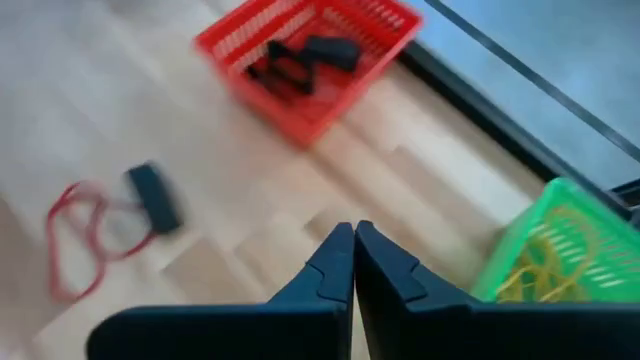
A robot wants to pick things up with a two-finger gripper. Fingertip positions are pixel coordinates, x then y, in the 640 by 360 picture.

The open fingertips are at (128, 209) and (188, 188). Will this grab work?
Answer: Yes

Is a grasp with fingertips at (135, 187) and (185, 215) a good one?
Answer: No

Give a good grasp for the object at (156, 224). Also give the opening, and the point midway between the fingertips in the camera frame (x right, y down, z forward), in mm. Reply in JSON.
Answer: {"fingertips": [[130, 216], [188, 187]], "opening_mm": 43, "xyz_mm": [-119, 16, 232]}

